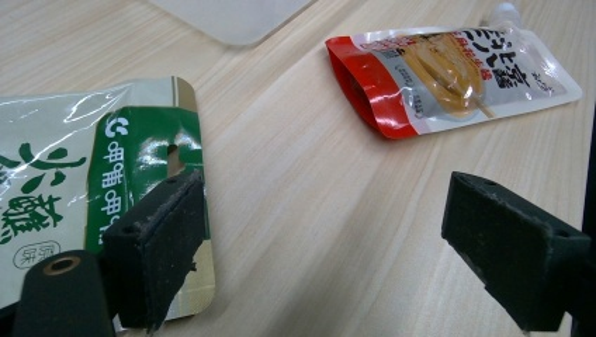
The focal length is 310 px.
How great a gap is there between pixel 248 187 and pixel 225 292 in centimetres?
5.0

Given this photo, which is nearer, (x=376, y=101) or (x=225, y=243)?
(x=225, y=243)

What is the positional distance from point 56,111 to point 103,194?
2.22 inches

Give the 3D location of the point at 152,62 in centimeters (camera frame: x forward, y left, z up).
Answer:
(19.3, 9.3, 6.8)

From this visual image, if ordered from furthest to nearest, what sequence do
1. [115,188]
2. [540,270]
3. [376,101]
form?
[376,101] > [115,188] > [540,270]

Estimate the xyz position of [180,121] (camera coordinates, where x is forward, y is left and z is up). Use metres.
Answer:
(0.158, 0.061, 0.025)

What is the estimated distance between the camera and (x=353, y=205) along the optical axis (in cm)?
15.4

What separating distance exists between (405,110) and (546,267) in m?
0.12

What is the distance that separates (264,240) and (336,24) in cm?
17.6

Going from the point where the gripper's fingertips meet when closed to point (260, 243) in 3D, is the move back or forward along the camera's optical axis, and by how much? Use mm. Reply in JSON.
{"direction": "forward", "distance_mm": 27}

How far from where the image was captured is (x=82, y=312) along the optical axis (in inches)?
1.92

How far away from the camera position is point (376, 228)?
0.15 metres

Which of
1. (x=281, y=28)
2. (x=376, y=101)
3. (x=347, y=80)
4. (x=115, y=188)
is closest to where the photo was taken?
(x=115, y=188)

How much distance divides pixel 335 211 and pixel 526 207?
89 millimetres

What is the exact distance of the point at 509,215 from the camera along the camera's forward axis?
2.78 inches

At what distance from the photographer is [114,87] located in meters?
0.16

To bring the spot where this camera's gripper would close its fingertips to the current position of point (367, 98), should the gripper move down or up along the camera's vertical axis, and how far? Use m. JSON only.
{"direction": "up", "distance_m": 0.049}

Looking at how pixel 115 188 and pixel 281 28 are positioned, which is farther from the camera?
pixel 281 28

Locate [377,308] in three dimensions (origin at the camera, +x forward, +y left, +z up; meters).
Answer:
(0.130, -0.034, -0.060)

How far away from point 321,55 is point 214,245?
0.15 metres

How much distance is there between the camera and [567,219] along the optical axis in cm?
16.0

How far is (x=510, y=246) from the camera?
0.231 feet

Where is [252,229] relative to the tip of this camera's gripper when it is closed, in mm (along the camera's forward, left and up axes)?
(30, 31, -21)

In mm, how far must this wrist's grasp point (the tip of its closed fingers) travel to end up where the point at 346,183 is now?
50

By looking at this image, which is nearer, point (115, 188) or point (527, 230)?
point (527, 230)

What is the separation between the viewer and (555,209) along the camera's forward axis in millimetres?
163

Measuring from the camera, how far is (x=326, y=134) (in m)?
0.18
